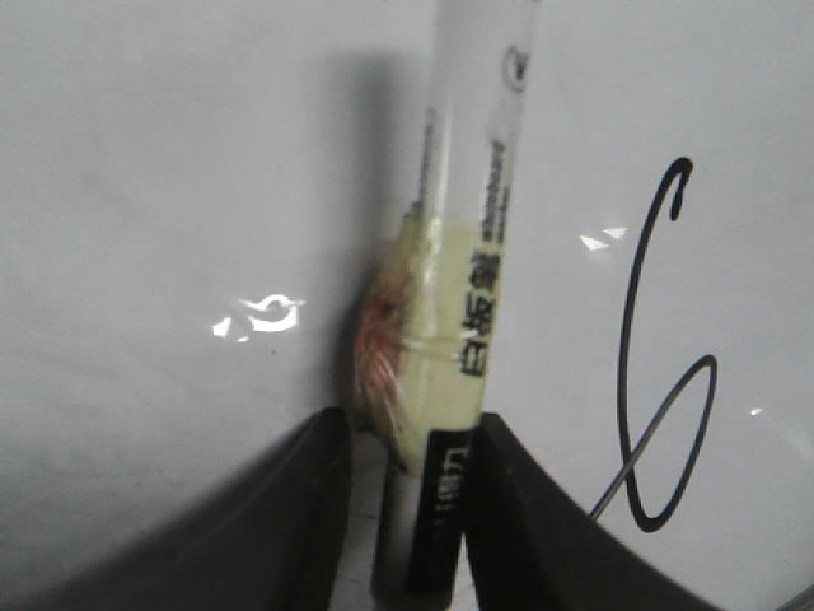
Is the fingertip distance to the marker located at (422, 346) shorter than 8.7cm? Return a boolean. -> true
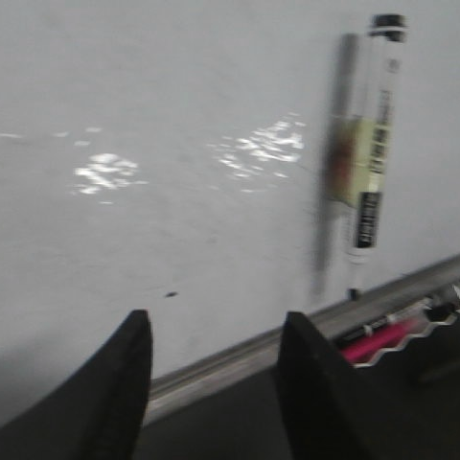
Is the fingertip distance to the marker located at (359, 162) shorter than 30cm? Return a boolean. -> true
